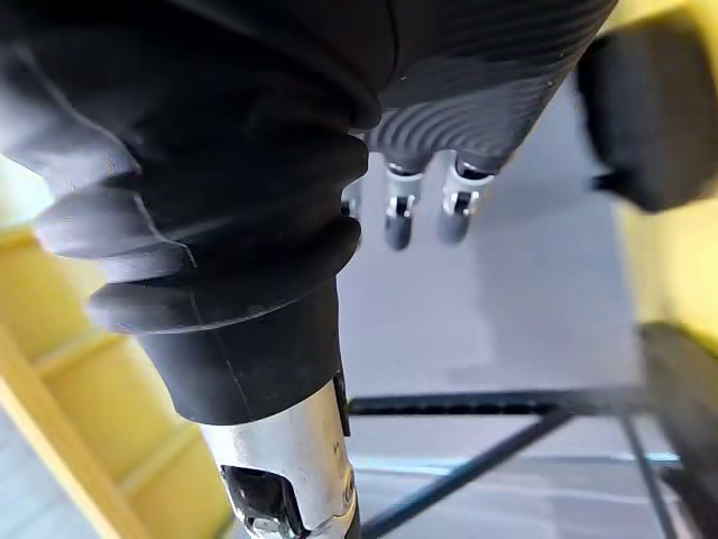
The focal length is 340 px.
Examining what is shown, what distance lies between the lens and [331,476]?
3.85 inches

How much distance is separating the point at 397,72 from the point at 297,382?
70 millimetres

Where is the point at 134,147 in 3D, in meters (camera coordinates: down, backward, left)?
(-0.019, -0.046, 0.030)

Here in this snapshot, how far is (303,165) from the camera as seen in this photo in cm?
5.7

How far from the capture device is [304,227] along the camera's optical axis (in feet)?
0.212

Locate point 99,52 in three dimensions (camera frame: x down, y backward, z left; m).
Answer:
(-0.027, -0.038, 0.029)

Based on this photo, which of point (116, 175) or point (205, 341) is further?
point (205, 341)

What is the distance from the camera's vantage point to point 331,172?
0.062m

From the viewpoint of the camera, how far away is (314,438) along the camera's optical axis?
0.091m

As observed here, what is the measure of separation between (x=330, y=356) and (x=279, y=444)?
0.089ft

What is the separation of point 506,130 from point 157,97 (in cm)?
8.3

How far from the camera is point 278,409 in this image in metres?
0.083

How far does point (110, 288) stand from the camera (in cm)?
6.3

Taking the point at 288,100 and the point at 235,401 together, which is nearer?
the point at 288,100

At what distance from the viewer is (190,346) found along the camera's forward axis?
0.228ft

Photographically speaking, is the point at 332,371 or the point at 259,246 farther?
the point at 332,371

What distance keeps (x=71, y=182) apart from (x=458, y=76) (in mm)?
73

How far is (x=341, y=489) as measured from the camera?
0.103 m

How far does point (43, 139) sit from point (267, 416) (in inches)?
2.67

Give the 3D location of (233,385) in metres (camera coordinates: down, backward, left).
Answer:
(0.023, -0.076, 0.026)
